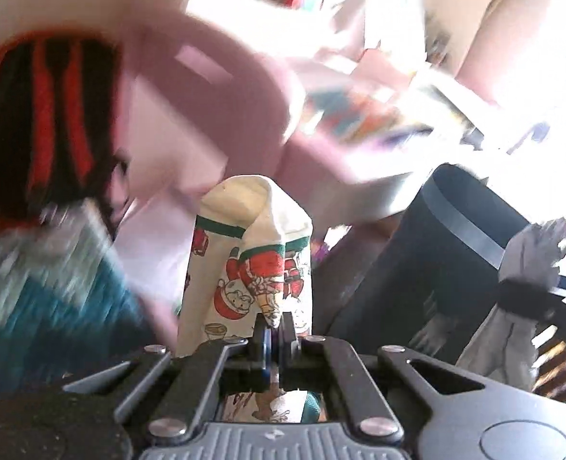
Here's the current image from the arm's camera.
For the point at (466, 170) and the point at (542, 37), whose distance to the camera is larger? Format: JSON
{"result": "point at (542, 37)"}
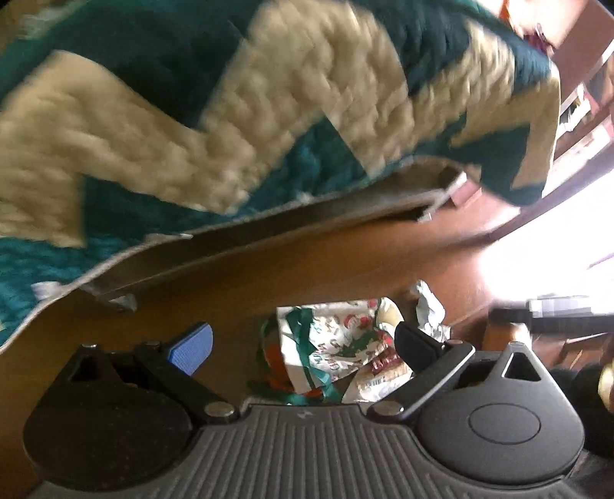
For the point at (170, 272) and the point at (135, 456), whose distance to the camera is larger? Format: JSON
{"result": "point at (170, 272)"}
